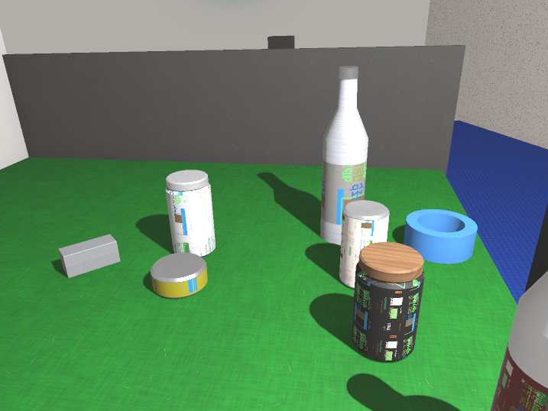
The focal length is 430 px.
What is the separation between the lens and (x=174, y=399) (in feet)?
1.533

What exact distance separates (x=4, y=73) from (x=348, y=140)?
1.081m

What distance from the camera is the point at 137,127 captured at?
1.249m

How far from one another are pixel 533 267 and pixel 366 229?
0.859 meters

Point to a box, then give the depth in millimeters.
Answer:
[89, 255], 705 millimeters

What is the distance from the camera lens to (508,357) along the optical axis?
31.7 cm

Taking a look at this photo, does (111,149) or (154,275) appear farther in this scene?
(111,149)

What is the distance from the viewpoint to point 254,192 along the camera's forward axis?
1.028m

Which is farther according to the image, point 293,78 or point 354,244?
point 293,78

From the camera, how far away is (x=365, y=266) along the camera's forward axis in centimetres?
48.4

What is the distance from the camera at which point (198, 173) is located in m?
0.733

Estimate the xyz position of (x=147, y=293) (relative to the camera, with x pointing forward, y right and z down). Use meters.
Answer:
(0.652, -0.192, 0.134)

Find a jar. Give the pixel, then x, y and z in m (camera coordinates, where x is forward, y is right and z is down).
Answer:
[190,212], at (0.706, -0.136, 0.012)

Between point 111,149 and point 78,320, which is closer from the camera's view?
point 78,320

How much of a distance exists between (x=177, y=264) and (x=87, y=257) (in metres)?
0.164

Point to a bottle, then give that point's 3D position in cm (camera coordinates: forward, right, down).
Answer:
(342, 157), at (72.0, 11.3, -7.9)

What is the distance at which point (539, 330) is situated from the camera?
28.3cm

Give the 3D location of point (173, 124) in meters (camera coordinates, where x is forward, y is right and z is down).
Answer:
(1.227, -0.286, -0.230)

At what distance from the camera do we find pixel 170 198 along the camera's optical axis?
0.706 meters

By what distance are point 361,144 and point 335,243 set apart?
185 millimetres
